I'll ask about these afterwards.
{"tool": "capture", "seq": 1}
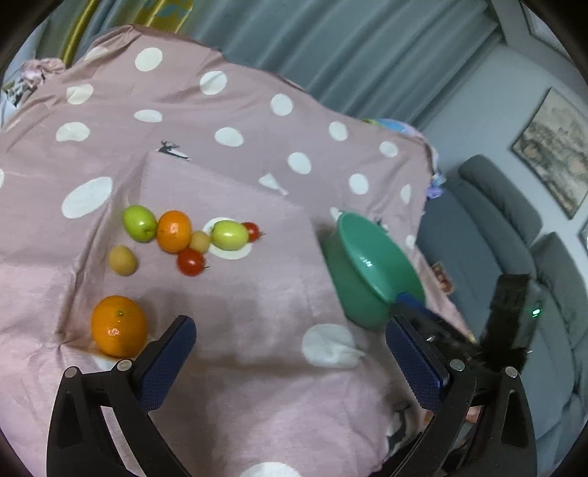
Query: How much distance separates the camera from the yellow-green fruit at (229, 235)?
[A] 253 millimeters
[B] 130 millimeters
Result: A
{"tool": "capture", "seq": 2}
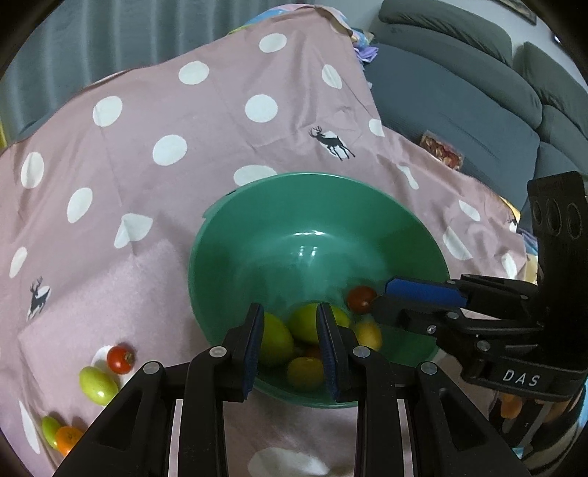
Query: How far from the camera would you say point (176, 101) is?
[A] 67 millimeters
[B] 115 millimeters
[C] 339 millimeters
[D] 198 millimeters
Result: C
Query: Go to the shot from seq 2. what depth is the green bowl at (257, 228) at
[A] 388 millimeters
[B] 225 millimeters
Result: B
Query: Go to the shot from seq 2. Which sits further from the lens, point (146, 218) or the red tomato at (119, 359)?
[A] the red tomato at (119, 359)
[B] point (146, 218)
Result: B
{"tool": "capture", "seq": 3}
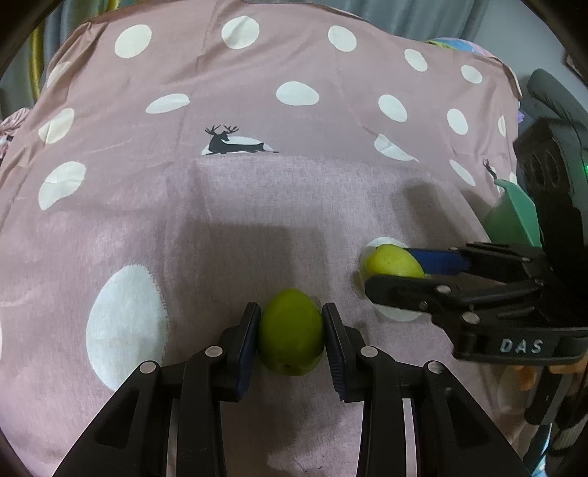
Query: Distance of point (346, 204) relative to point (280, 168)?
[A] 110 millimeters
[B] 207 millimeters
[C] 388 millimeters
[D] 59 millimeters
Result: D
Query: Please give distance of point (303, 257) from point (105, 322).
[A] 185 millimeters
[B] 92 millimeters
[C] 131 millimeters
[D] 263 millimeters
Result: C
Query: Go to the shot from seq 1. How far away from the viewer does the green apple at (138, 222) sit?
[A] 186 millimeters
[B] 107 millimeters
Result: A
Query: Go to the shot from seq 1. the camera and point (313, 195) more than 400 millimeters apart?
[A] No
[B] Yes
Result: B
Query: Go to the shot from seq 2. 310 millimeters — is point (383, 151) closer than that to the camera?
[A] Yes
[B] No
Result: B
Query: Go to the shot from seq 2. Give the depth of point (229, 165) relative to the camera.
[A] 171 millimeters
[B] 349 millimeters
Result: B
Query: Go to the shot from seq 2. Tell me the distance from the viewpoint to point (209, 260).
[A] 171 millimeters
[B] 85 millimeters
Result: A
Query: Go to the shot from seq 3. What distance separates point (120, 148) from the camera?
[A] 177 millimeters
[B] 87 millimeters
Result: A
